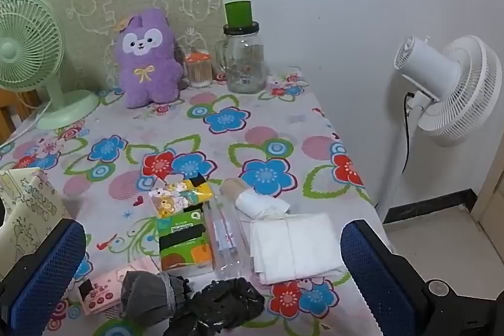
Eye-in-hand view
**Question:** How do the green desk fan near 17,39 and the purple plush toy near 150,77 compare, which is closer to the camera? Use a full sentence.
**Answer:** Looking at the green desk fan near 17,39 and the purple plush toy near 150,77, the camera sits closer to the green desk fan.

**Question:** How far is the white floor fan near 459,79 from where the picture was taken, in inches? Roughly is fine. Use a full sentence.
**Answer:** The white floor fan near 459,79 appears at a camera distance of 20 in.

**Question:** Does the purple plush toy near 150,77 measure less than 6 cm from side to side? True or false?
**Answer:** False

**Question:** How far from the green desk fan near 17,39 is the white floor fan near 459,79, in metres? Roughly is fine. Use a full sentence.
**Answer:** Measured in 3D, the distance from the white floor fan near 459,79 to the green desk fan near 17,39 is 0.93 m.

